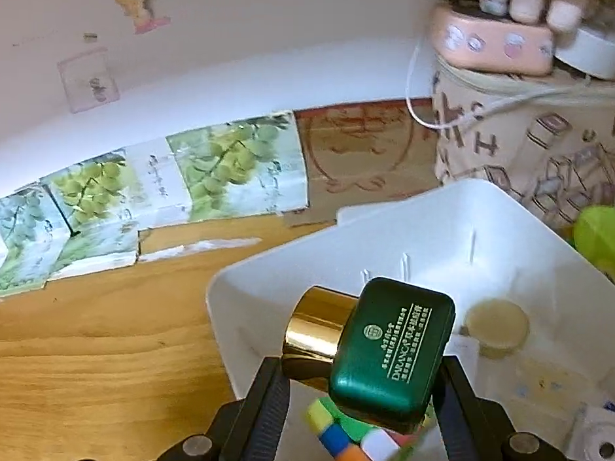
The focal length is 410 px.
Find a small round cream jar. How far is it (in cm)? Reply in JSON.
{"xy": [499, 324], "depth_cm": 30.7}
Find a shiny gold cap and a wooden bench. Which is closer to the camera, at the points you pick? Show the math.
Shiny gold cap: pixel (319, 331), depth: about 10.3 cm
Wooden bench: pixel (61, 357), depth: about 32.7 cm
Depths: 10.3 < 32.7
Closer: shiny gold cap
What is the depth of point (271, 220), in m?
0.452
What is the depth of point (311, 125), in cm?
44.4
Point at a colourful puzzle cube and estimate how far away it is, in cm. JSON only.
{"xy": [356, 442], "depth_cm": 21.2}
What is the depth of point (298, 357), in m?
0.104
